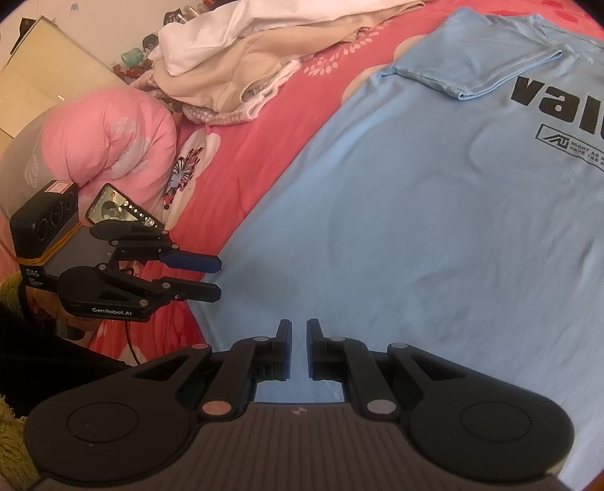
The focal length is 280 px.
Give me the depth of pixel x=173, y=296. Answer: Approximately 8.7 in
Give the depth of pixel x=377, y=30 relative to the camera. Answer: Approximately 13.6 in
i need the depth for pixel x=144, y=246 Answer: Approximately 9.8 in
